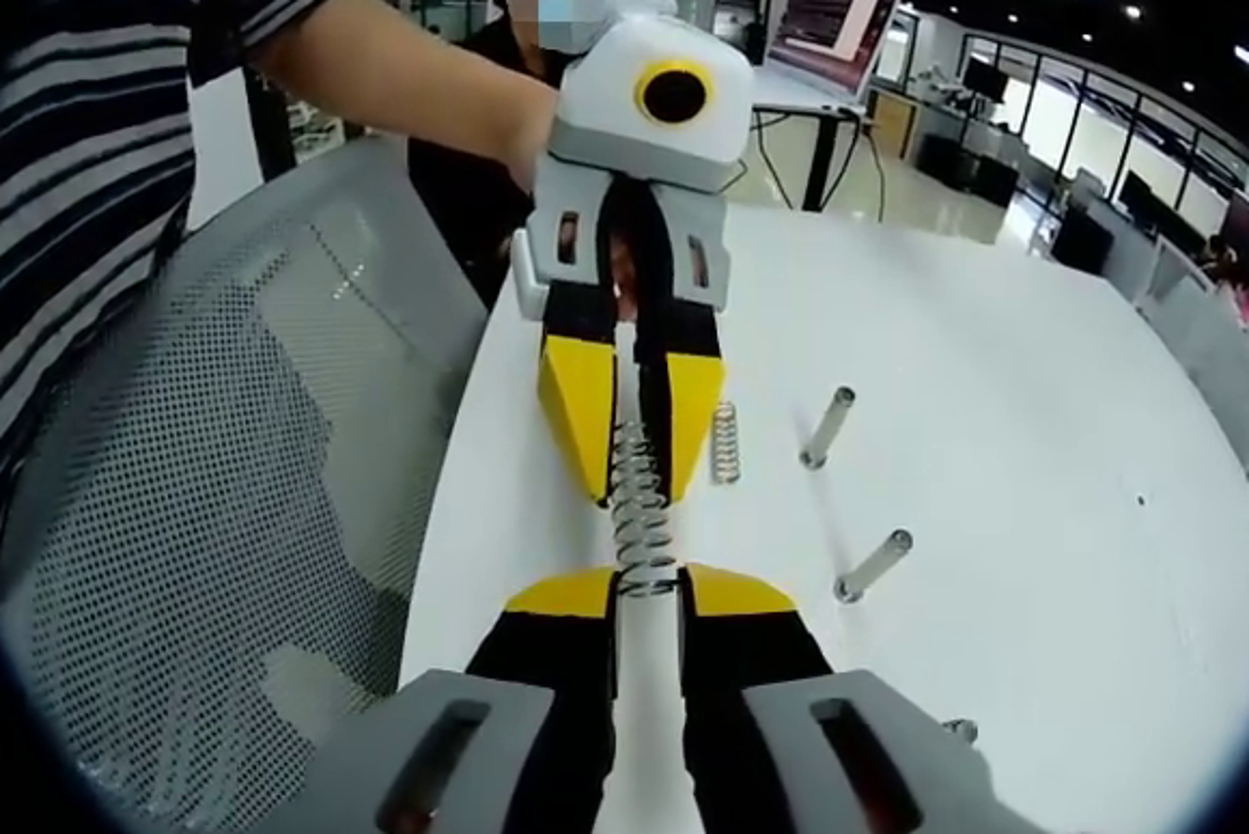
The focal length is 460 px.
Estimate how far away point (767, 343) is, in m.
0.339
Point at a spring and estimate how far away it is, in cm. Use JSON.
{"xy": [638, 503], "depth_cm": 13.1}
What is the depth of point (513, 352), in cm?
32.0
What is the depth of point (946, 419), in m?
0.285
